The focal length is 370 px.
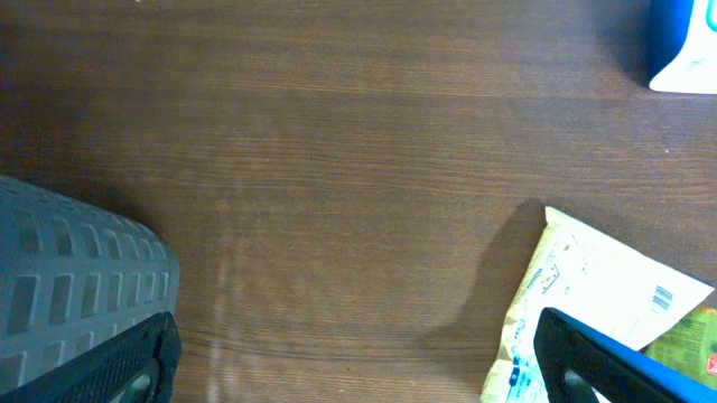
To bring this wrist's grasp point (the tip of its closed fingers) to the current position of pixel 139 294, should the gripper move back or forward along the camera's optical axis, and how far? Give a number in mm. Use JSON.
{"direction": "forward", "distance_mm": 181}

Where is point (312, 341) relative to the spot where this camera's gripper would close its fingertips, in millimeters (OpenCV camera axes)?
(-44, 99, 250)

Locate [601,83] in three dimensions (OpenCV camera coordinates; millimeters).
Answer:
(255, -126, 381)

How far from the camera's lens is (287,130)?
382 millimetres

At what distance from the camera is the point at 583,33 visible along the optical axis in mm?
392

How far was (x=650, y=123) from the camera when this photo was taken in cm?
37.2

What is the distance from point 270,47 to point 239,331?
300 millimetres

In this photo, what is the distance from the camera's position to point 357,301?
350mm

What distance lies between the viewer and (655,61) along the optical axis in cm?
37.3

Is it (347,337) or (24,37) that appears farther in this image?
(24,37)

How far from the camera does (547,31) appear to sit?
393mm

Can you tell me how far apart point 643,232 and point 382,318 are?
0.270m

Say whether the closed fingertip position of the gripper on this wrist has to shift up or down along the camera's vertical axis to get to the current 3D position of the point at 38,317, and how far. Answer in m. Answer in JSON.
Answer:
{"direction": "down", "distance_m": 0.024}

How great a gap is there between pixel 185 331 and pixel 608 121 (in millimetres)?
476

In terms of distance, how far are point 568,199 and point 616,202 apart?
4.8 centimetres

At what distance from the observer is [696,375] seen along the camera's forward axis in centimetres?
27.6

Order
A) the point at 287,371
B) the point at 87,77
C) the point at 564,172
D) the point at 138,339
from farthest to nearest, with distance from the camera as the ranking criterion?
the point at 87,77
the point at 564,172
the point at 287,371
the point at 138,339

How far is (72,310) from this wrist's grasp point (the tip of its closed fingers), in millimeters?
197

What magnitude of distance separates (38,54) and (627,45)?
0.651m

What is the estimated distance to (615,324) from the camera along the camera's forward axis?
0.280m

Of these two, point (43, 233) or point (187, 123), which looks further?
point (187, 123)

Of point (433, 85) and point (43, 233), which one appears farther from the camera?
point (433, 85)

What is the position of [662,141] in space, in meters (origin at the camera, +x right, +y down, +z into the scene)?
(0.310, -0.062, 0.368)

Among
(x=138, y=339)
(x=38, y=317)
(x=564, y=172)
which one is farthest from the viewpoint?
(x=564, y=172)

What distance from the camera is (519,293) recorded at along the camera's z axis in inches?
12.64

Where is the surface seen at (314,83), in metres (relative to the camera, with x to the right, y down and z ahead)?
(-0.049, -0.128, 0.391)

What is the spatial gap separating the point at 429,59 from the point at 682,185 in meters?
0.285
